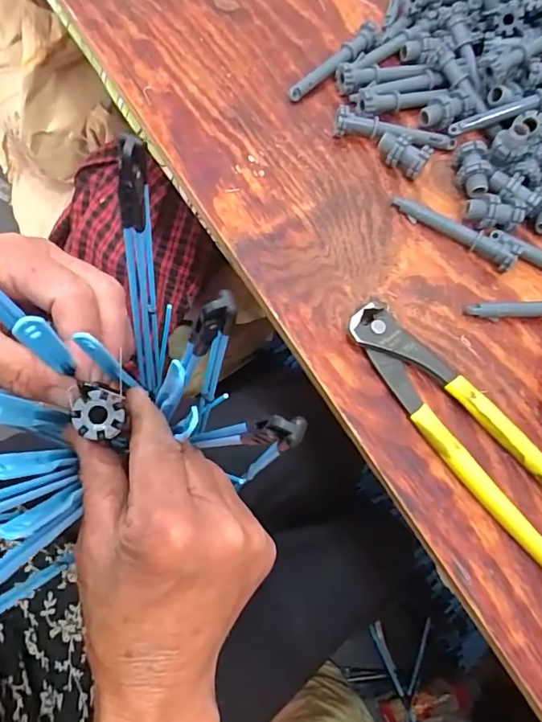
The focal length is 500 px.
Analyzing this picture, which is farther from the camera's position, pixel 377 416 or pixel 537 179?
pixel 537 179

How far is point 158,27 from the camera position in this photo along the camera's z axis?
416mm

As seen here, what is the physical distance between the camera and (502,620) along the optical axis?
284mm

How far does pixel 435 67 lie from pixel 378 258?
18.2 cm

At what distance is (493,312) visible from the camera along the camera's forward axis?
34.3cm

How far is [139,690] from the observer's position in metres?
0.20

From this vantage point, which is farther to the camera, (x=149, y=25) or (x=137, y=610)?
(x=149, y=25)

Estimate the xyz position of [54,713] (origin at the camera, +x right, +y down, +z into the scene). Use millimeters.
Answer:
(-136, 222, 314)

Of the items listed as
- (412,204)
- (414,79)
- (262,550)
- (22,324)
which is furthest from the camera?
(414,79)

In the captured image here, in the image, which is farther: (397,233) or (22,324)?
(397,233)

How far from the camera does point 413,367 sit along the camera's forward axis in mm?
327

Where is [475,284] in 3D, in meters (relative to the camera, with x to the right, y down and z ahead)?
(0.147, -0.055, 0.358)

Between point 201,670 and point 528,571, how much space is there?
198 mm

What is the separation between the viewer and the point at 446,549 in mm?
292

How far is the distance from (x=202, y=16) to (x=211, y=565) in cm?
43.7

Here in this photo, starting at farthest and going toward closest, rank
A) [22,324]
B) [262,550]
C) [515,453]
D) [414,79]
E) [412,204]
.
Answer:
[414,79], [412,204], [515,453], [262,550], [22,324]

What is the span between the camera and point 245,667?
444mm

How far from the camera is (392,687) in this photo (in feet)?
3.10

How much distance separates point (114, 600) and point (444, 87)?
43.6 centimetres

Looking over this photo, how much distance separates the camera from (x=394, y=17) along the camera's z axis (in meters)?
0.44

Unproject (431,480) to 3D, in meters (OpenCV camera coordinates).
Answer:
(0.098, 0.073, 0.306)

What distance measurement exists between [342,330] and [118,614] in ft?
0.69

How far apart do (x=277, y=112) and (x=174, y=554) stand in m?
0.34
